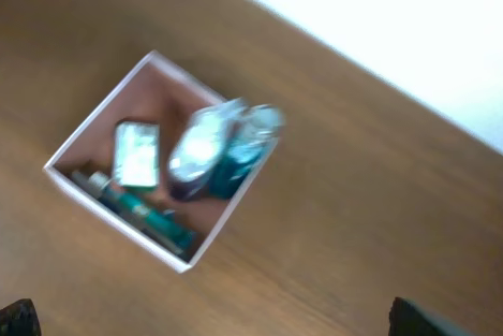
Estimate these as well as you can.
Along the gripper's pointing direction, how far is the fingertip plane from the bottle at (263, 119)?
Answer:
26.1 cm.
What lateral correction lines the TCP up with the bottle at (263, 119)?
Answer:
Right by 5.3 cm.
